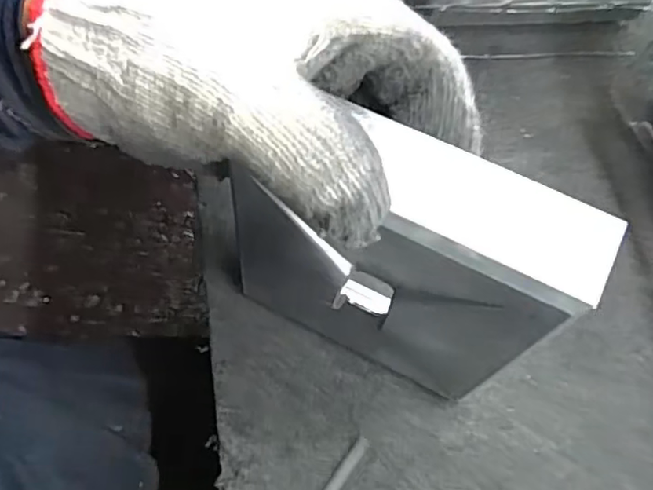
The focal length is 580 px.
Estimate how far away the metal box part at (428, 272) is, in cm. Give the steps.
Endpoints: (233, 168), (576, 317)
Actual size ≈ 15.9 cm
Size in pixels = sqrt((576 - 233)^2 + (317 - 168)^2) = 374 px
Distance = focal length * actual size / size in pixels = 580 * 15.9 / 374 = 24.7 cm
